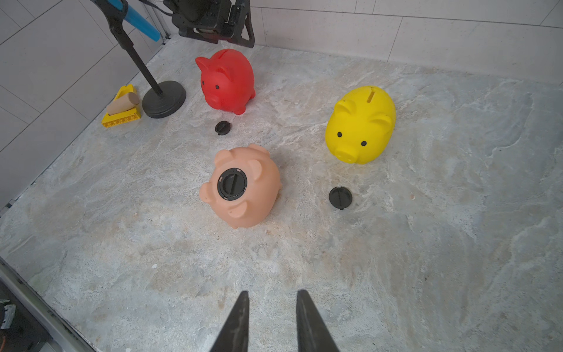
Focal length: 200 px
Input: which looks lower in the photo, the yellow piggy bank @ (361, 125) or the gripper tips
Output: The gripper tips
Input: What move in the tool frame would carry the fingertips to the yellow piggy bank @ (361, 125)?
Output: 12.4 cm right / 3.5 cm up / 22.8 cm forward
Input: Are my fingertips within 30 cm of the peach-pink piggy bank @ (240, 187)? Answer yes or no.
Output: Yes
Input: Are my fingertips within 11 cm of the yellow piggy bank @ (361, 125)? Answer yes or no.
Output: No
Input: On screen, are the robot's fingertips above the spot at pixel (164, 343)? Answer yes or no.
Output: Yes
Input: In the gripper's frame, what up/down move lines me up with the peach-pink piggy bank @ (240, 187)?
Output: 3.5 cm down
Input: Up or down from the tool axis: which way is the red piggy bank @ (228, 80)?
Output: Up
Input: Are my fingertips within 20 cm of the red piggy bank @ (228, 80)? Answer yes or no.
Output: No
